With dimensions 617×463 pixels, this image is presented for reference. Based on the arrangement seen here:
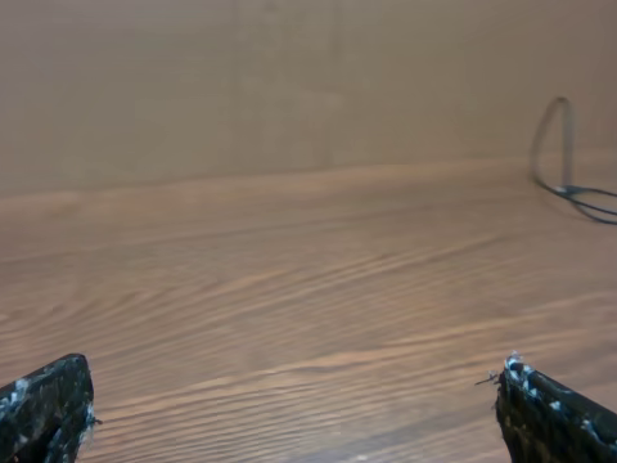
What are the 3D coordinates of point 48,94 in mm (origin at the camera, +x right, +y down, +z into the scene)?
(-319, -168, 502)

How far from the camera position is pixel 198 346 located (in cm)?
32.9

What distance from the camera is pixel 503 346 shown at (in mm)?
348

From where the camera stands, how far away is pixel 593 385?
12.49 inches

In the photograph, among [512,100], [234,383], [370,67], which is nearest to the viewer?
[234,383]

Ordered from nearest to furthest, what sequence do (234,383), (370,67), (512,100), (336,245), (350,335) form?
(234,383) < (350,335) < (336,245) < (370,67) < (512,100)

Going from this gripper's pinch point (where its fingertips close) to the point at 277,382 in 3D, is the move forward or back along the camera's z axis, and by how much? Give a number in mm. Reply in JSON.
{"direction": "forward", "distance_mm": 208}

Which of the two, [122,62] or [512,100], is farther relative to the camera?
[512,100]

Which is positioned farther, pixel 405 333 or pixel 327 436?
pixel 405 333

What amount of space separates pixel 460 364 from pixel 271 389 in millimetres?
149

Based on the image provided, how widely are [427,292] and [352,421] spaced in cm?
16.7

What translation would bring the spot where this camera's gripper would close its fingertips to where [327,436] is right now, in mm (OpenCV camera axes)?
(15, 98, 173)

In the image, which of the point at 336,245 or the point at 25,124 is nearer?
the point at 336,245

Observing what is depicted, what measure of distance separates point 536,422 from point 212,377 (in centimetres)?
25.9

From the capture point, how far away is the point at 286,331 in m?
0.349

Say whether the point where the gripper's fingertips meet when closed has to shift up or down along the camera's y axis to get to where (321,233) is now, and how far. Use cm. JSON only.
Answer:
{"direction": "up", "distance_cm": 3.2}

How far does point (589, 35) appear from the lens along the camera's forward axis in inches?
28.91

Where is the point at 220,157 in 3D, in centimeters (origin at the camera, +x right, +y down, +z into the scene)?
(-12.9, -10.8, 61.1)

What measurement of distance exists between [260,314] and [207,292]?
5.8 centimetres

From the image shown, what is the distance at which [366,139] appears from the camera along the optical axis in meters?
0.680

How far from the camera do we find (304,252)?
0.456m

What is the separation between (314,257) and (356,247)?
5.3 centimetres

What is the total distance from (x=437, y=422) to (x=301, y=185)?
15.62 inches

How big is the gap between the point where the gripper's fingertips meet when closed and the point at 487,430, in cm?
24.2

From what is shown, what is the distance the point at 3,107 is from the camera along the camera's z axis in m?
0.492

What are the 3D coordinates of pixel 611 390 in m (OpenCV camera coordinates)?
(0.226, 0.119, 0.313)

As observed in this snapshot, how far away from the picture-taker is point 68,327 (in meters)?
0.338
